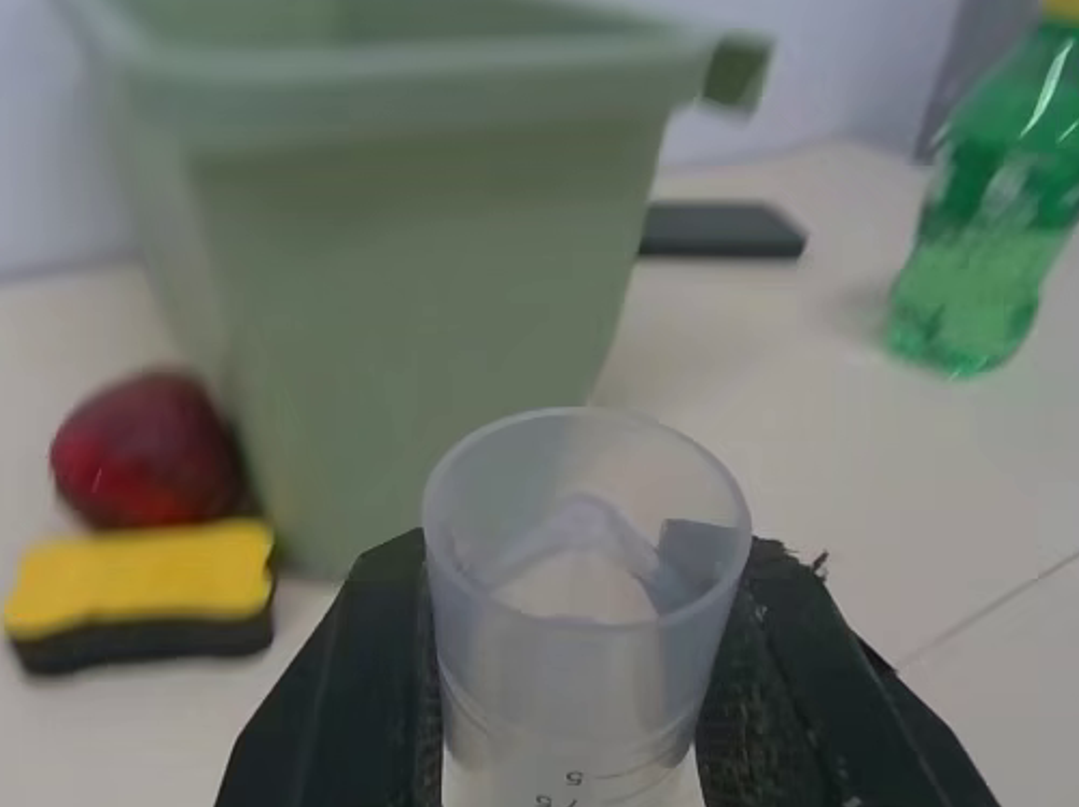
(1) Quick one: depth of the yellow sponge? Answer in cm.
Solution: around 23.1 cm
(2) What gripper opening do I need for the yellow sponge? Answer in cm.
Solution: around 3.7 cm
(3) Quick one: depth of the red fruit? Answer in cm.
Solution: around 24.6 cm
